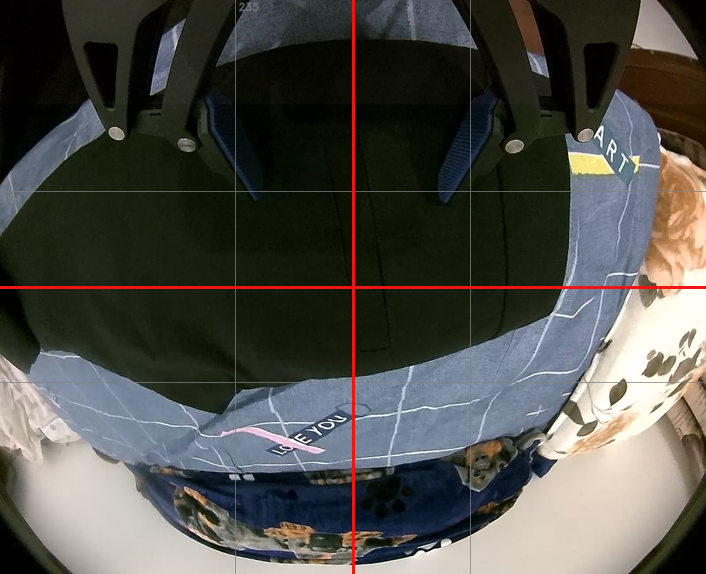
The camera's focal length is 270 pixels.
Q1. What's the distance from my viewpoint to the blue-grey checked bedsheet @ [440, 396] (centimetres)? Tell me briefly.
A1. Somewhere near 24.6cm.

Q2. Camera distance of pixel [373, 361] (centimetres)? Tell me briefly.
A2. Somewhere near 15.0cm.

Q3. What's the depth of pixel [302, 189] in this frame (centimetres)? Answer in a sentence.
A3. Pixel [302, 189] sits about 11.7cm away.

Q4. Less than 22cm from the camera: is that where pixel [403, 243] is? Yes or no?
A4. yes

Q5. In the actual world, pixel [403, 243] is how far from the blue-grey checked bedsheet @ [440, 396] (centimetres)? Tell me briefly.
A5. 19.6cm or so.

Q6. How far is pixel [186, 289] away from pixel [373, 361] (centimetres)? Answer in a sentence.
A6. That's roughly 12.1cm.

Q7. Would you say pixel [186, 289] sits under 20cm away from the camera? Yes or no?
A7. yes

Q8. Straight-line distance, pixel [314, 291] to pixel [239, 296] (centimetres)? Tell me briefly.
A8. 4.5cm

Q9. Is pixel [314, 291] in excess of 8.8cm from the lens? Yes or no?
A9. yes

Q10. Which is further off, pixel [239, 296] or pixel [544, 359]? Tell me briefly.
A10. Pixel [544, 359], I'd say.

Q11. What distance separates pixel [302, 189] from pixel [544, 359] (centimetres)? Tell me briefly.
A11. About 29.2cm.

